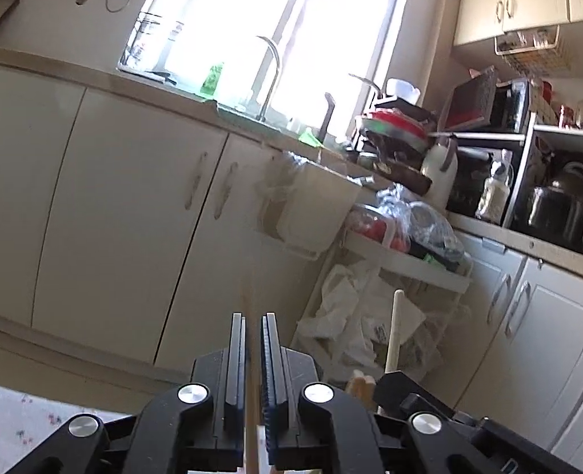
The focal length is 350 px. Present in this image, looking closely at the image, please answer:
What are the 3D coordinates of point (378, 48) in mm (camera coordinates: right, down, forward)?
(451, -918, 1530)

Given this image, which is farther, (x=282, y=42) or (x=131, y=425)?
(x=282, y=42)

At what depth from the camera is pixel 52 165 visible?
2.223 feet

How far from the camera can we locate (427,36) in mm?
1477

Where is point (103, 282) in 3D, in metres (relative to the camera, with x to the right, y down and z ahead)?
(-0.465, 0.114, 0.786)

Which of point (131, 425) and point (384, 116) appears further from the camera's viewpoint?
point (384, 116)

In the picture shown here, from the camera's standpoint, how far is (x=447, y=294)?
88.2 cm

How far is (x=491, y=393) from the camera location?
0.736m

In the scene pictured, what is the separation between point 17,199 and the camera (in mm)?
662

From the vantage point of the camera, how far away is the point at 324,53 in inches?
57.37

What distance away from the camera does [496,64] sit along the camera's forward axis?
133.9 centimetres

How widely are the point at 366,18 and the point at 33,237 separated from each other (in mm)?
1684

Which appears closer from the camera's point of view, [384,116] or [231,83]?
[384,116]

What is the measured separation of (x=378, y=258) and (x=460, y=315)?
38.2 cm

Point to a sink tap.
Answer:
(278,67)

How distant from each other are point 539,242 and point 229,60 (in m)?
1.290

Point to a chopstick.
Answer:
(252, 469)

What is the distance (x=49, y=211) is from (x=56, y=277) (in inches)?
6.72

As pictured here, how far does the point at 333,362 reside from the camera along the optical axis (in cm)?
75.6
